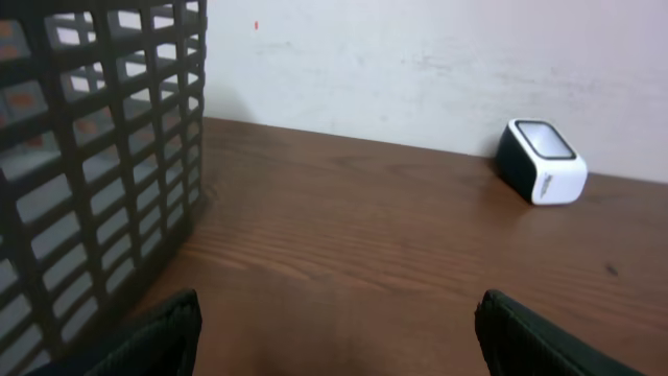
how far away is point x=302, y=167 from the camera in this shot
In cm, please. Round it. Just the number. 50
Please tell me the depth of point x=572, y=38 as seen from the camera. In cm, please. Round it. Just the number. 50
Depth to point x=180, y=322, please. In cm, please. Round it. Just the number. 9
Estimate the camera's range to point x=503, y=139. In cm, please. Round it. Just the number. 53
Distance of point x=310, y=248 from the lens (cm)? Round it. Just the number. 36
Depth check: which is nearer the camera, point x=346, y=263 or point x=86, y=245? point x=86, y=245
